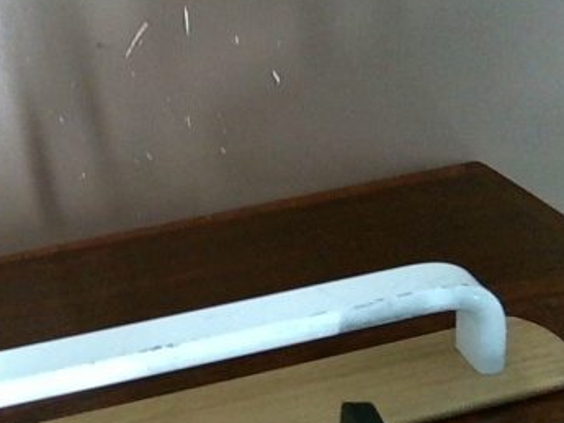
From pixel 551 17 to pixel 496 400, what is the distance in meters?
0.210

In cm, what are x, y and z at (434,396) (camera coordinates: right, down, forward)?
(4.1, 5.1, 18.2)

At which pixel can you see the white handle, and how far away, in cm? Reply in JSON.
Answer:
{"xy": [187, 340], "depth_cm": 16.4}

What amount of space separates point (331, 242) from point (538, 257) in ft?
0.263

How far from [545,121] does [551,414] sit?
0.199 metres

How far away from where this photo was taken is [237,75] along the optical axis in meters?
0.285

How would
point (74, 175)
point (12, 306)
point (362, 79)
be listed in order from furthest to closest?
point (362, 79) > point (74, 175) > point (12, 306)

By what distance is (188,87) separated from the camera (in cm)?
28.1

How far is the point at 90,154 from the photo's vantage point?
11.03 inches

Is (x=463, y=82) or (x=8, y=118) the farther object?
(x=463, y=82)

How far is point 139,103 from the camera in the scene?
0.277 metres

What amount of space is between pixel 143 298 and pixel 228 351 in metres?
0.093

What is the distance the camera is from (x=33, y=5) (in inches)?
9.66

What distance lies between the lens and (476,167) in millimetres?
336

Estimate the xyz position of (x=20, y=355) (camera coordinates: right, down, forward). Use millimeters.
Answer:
(-69, 38, 161)

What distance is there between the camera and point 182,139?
0.952ft

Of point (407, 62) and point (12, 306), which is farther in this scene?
point (407, 62)

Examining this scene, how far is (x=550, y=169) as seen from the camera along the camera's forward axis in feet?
1.176
